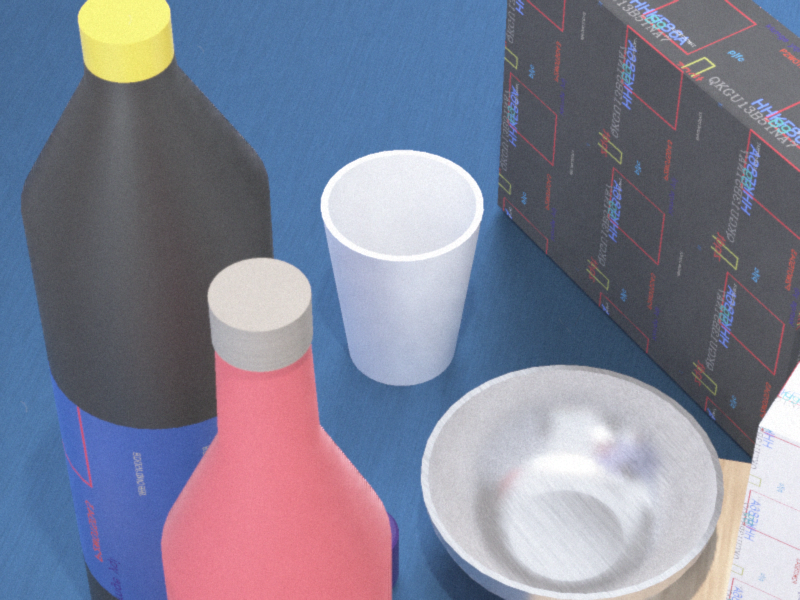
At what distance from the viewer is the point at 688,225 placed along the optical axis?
902 millimetres

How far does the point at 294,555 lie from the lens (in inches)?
25.07

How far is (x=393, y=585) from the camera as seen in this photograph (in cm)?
88.6

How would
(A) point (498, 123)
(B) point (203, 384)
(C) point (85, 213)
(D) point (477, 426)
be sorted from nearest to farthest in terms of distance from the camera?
(C) point (85, 213), (B) point (203, 384), (D) point (477, 426), (A) point (498, 123)

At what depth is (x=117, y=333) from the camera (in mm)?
712

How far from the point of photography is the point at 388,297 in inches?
36.11

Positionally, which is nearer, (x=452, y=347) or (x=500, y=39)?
(x=452, y=347)

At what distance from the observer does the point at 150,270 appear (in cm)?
69.1

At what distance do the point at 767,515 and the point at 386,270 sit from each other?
0.774 feet

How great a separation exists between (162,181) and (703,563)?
0.338 meters

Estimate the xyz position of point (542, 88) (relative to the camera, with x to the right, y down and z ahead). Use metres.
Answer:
(0.068, -0.100, 0.965)

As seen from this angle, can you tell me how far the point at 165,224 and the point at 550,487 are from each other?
29.6 cm

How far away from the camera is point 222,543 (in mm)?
639

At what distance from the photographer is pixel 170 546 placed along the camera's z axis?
0.662 meters

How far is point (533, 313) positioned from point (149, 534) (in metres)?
0.281

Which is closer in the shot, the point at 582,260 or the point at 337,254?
the point at 337,254

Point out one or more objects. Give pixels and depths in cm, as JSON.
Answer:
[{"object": "cup", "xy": [402, 292], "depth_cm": 91.3}]

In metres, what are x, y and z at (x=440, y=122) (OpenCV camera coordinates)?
(0.022, -0.096, 1.105)
